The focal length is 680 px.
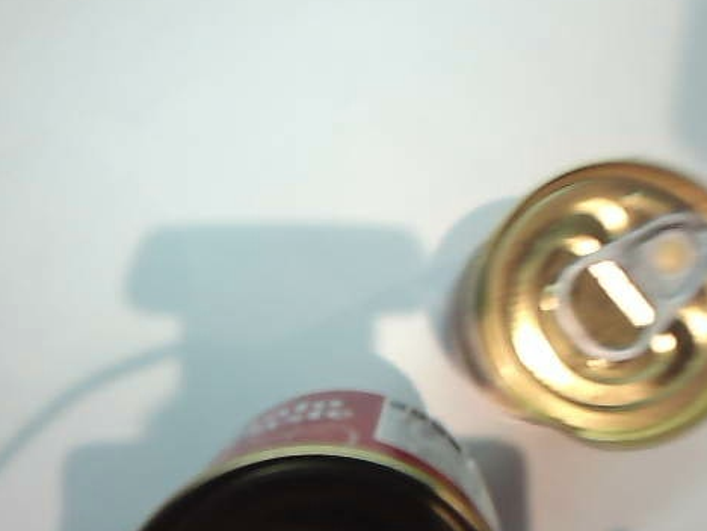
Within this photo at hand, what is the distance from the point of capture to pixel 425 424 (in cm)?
11.0

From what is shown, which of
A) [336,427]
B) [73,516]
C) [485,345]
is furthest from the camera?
[73,516]

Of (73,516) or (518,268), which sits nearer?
(518,268)

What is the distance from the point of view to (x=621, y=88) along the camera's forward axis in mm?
200

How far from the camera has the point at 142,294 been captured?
19.8 cm

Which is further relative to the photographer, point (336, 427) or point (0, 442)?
point (0, 442)

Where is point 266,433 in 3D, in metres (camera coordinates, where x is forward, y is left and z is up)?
(0.095, 0.012, -0.023)

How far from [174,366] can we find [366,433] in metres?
0.117

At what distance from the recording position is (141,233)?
200 millimetres

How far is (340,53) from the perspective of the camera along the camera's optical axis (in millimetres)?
204

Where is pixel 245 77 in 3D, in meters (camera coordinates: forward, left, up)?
(0.205, 0.031, 0.054)

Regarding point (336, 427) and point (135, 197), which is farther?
point (135, 197)

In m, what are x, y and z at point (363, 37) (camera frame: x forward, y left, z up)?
(0.205, -0.003, 0.067)

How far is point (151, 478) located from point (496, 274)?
0.394ft

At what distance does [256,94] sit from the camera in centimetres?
20.4

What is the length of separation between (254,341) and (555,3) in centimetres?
13.2

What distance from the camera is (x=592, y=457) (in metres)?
0.188

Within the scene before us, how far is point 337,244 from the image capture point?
0.650 ft

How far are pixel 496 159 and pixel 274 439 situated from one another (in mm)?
133

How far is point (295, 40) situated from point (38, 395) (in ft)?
0.408

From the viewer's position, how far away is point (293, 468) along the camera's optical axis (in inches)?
3.24

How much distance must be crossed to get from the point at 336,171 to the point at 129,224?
2.39 inches

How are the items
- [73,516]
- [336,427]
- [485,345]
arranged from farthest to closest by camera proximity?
1. [73,516]
2. [485,345]
3. [336,427]
